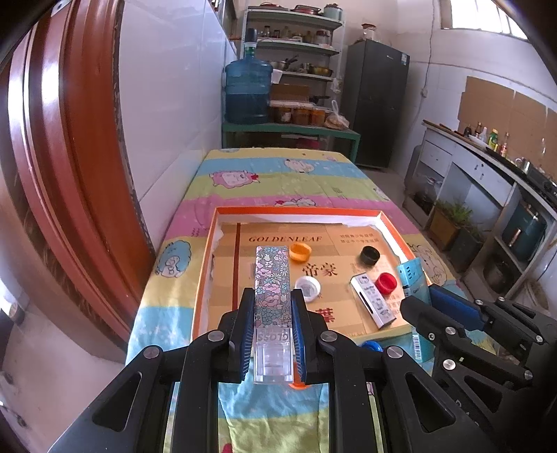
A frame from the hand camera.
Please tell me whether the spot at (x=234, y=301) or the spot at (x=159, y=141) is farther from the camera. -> When the spot at (x=234, y=301) and the spot at (x=159, y=141) are compared by camera distance, the farther is the spot at (x=159, y=141).
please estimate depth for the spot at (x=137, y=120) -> The camera sees the spot at (x=137, y=120) at a depth of 9 inches.
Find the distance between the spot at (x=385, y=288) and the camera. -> Relative to the camera, the spot at (x=385, y=288) sits at a depth of 10 inches.
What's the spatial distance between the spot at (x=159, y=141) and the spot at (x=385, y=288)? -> The direct distance between the spot at (x=159, y=141) and the spot at (x=385, y=288) works out to 17 inches.
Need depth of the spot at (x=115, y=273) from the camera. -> In camera coordinates, the spot at (x=115, y=273) has a depth of 9 inches.
